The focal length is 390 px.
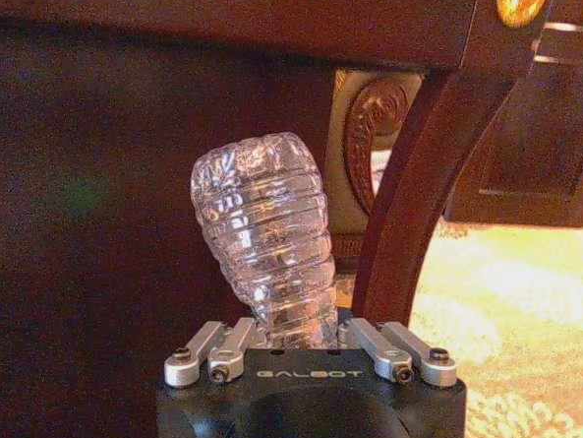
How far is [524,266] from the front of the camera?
5.197ft

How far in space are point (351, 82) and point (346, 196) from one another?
338 millimetres

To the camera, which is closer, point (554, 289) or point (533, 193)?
point (554, 289)

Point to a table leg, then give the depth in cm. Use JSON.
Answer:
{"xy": [415, 206], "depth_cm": 40.9}

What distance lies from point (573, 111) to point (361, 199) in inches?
54.54

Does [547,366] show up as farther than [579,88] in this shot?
No

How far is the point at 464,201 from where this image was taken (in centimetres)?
197.5

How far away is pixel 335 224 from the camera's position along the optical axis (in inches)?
49.12

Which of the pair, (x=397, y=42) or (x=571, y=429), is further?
(x=571, y=429)

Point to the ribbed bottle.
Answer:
(263,225)

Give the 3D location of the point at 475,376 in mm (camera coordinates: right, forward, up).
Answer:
(446, 937, -383)

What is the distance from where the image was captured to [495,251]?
1.703 metres

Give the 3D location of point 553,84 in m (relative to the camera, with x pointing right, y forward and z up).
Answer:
(1.217, 1.828, 0.625)

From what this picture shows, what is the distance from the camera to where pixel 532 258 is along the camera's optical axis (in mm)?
1659

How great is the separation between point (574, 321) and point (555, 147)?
1.075 metres

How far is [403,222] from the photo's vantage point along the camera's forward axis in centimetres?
41.9

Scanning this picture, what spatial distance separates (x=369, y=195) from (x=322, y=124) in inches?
21.53

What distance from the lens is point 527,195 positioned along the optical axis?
200.0 centimetres

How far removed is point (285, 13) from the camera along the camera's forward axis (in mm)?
254
